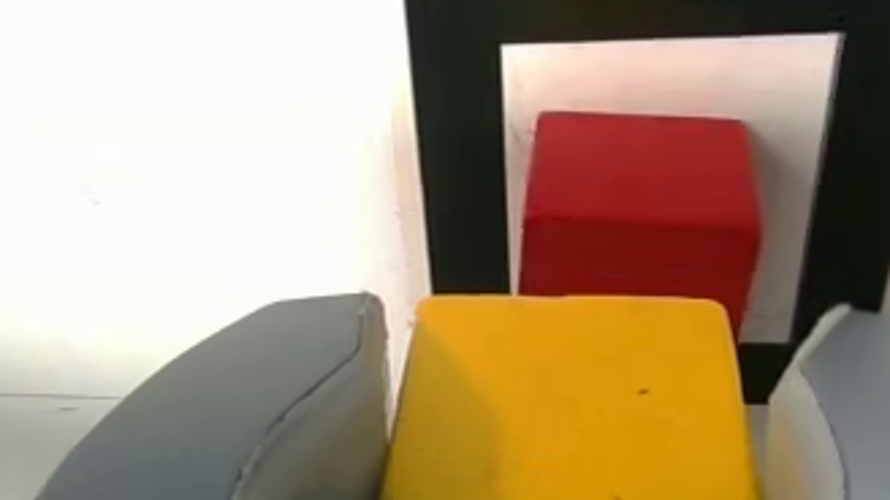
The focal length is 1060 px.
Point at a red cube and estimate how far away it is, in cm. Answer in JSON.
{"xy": [644, 205], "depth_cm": 17.9}
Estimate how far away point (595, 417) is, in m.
0.110
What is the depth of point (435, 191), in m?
0.224
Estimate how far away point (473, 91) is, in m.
0.208
